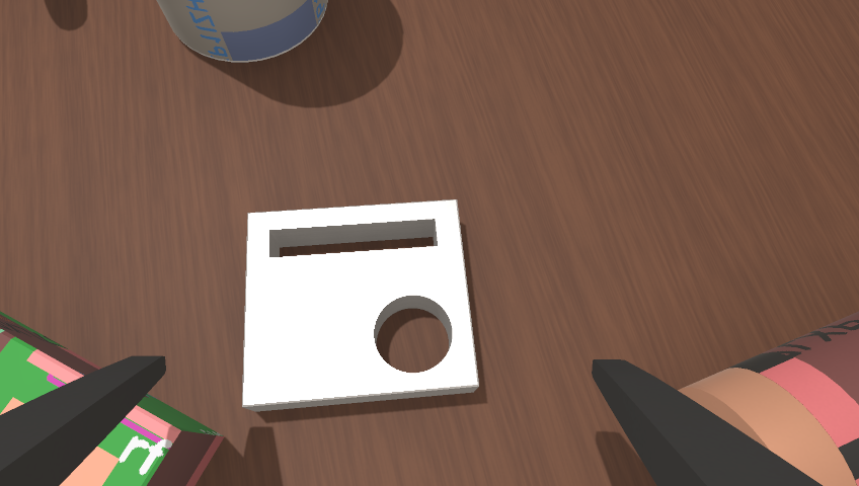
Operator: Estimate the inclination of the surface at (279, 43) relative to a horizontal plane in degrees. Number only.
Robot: 90
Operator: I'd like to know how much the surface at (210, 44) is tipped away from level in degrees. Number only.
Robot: 90
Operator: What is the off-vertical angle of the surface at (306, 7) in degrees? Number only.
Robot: 0
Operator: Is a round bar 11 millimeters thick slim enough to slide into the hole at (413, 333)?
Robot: Yep.
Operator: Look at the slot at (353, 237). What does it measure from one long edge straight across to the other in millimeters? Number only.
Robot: 10
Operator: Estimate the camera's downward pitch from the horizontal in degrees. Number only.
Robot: 69
